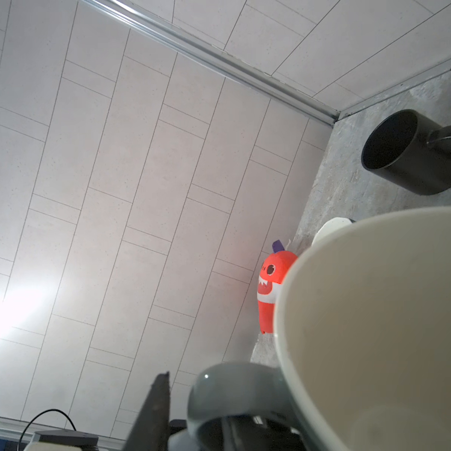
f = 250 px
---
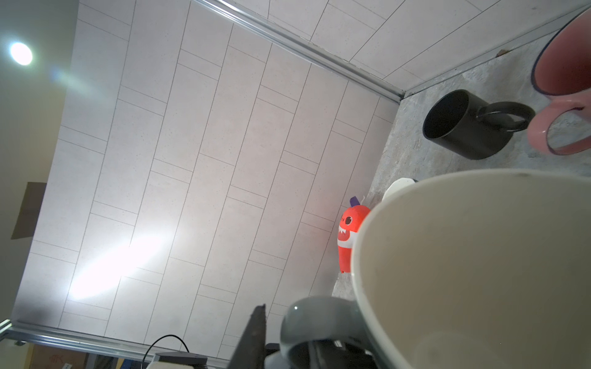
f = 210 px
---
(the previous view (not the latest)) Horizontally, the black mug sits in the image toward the right.
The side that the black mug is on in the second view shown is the right.
